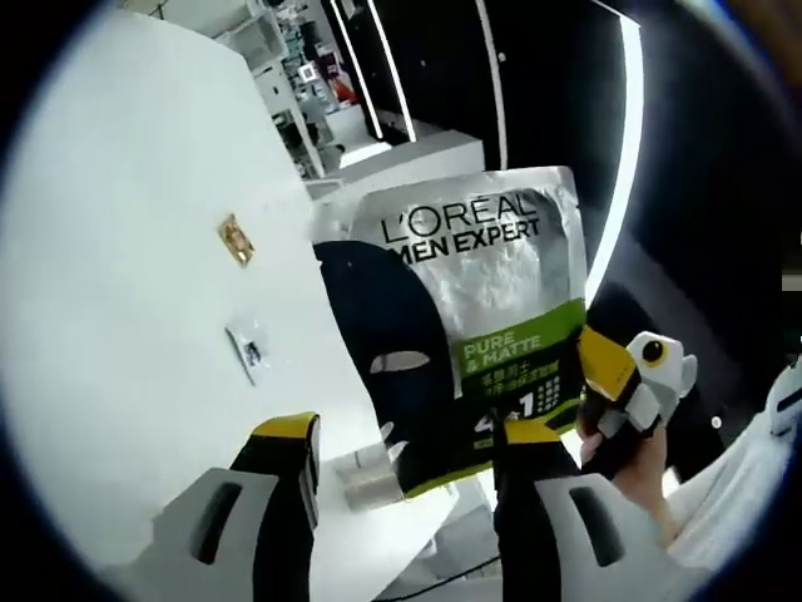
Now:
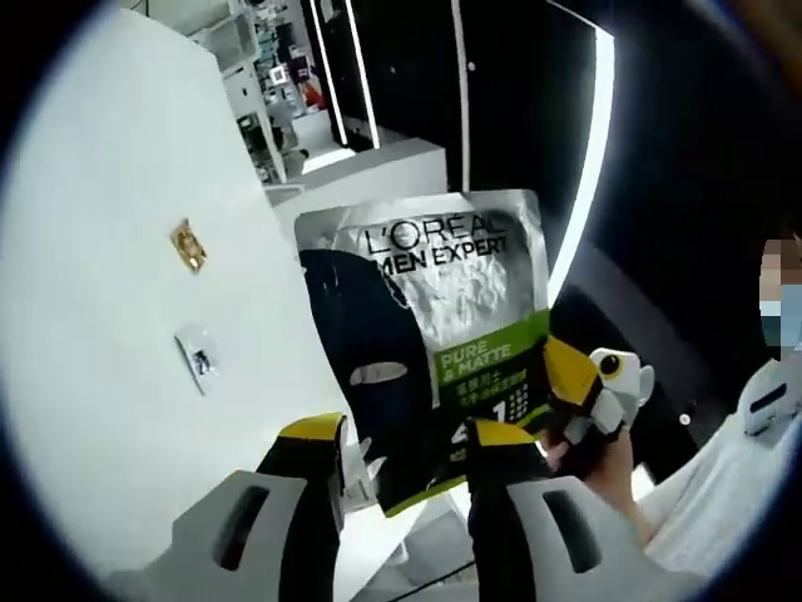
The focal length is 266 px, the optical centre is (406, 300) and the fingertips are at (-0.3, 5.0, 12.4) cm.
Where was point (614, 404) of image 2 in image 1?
[651, 400]
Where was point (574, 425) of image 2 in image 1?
[608, 418]
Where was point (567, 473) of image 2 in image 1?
[594, 470]
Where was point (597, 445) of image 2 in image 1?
[632, 440]
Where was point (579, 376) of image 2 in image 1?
[615, 370]
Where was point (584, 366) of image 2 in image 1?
[621, 359]
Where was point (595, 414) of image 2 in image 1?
[630, 409]
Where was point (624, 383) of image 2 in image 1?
[666, 372]
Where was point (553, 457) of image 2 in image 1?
[587, 447]
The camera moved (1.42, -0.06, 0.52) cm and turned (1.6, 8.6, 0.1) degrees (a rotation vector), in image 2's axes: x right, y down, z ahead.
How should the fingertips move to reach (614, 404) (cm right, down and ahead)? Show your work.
In image 1: (651, 400)
Lens distortion: too large to triangulate
Estimated depth ≈ 13.5 cm
Right of the camera ≈ 14.9 cm
Down from the camera ≈ 7.4 cm
Offset = (right, down, depth) - fingertips = (14.9, 7.4, 13.5) - (-0.3, 5.0, 12.4) = (15.2, 2.4, 1.1) cm
Would closing now pinch that exact spot? no
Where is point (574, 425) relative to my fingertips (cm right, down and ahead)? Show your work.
In image 1: (608, 418)
Lens distortion: too large to triangulate
Estimated depth ≈ 16.0 cm
Right of the camera ≈ 13.1 cm
Down from the camera ≈ 9.8 cm
Offset = (right, down, depth) - fingertips = (13.1, 9.8, 16.0) - (-0.3, 5.0, 12.4) = (13.4, 4.8, 3.6) cm
Would closing now pinch that exact spot? no
